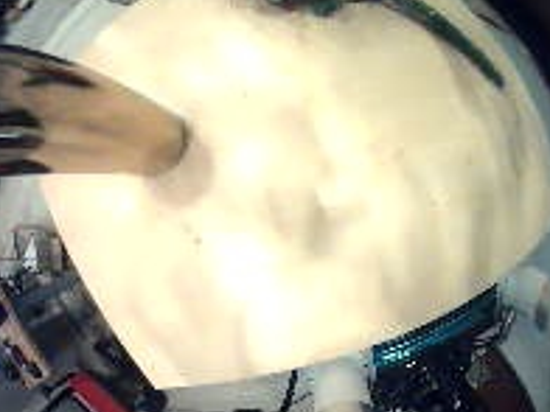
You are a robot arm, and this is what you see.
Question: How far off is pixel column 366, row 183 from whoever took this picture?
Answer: 10.9 in.

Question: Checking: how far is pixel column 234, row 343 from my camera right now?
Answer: 11.5 in.

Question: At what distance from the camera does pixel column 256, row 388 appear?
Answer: 39.5 in.

